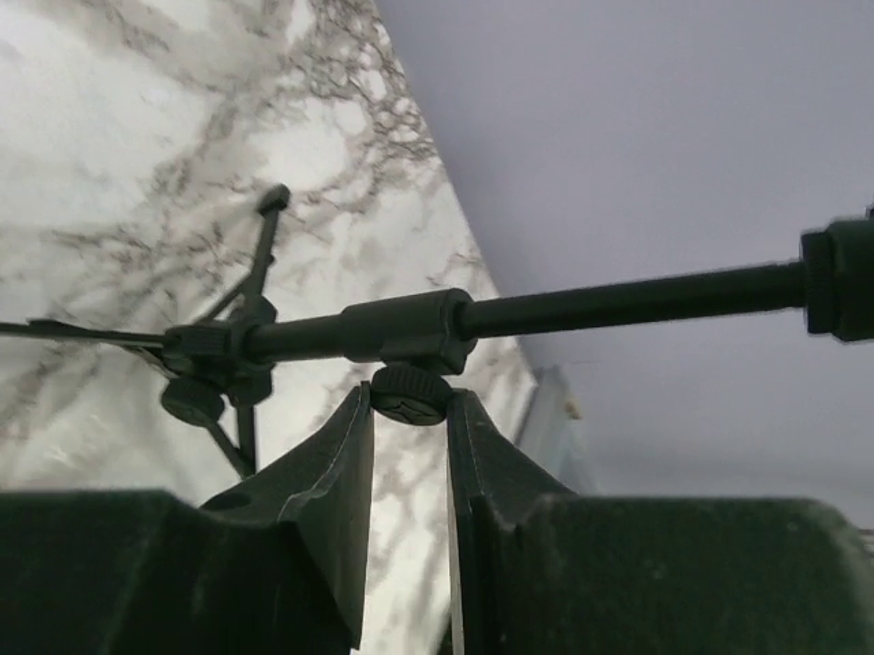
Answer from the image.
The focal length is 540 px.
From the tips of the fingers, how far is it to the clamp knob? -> 0.7 inches in a straight line.
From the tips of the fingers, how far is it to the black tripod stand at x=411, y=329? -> 0.9 inches in a straight line.
